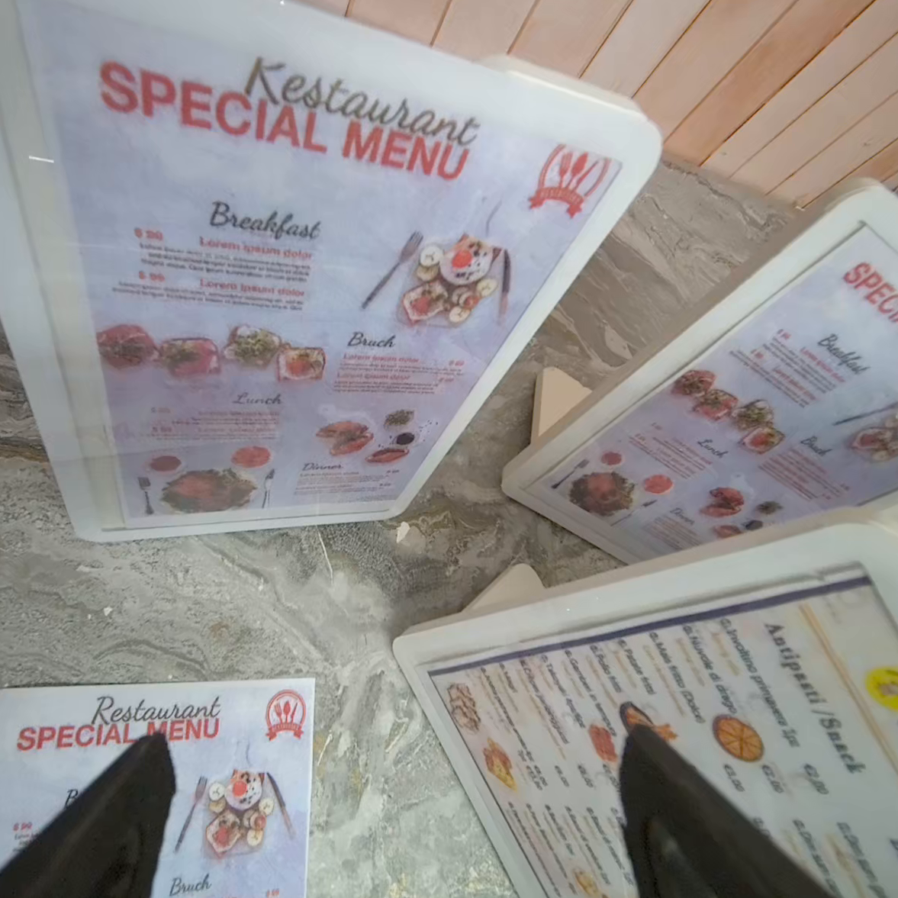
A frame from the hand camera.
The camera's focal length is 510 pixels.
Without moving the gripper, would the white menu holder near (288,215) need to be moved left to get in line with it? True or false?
False.
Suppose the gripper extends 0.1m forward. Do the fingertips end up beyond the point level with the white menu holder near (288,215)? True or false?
True.
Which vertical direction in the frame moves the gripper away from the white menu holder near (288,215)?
Down.
